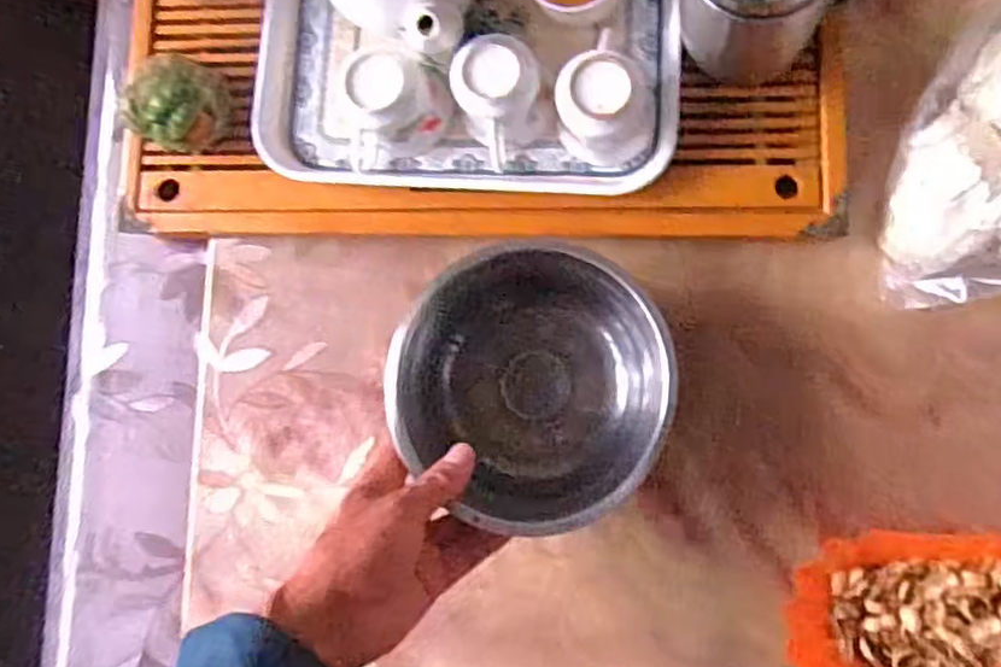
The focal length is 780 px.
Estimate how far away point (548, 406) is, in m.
0.497
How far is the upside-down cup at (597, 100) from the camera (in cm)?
53.7
